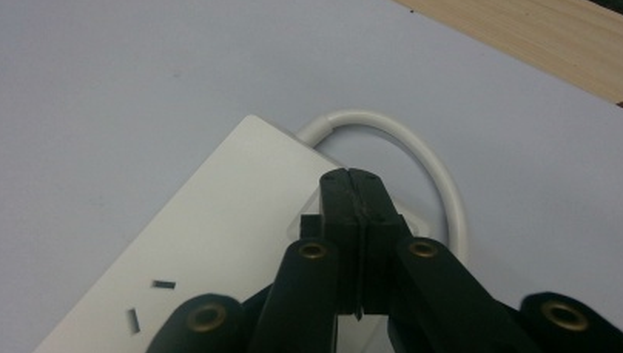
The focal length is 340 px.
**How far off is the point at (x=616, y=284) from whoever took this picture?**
0.131 metres

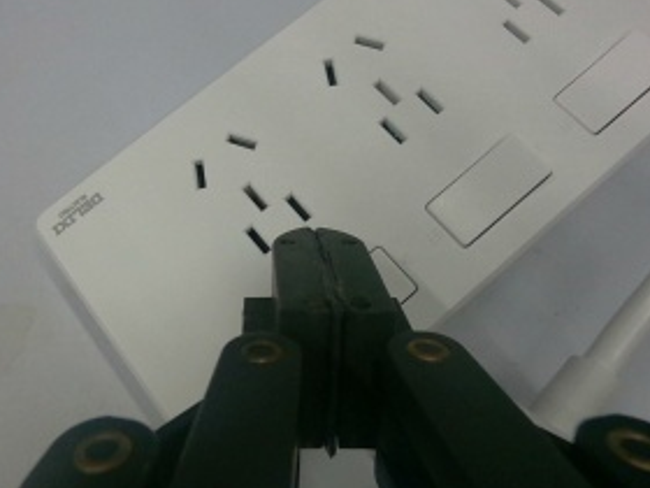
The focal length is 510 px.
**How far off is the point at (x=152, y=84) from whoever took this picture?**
0.162 metres

